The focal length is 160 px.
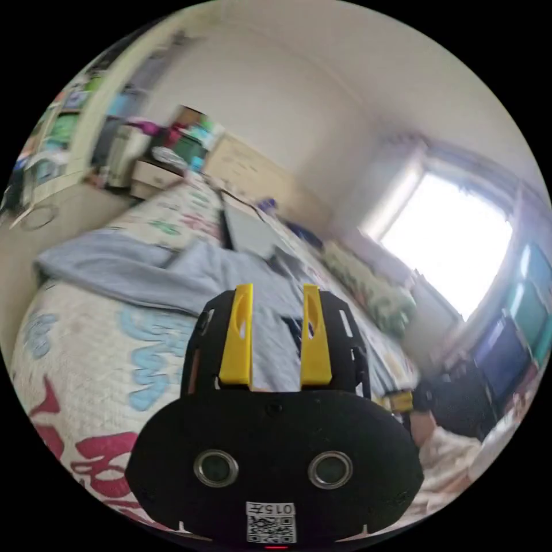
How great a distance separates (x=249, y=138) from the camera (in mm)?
1591
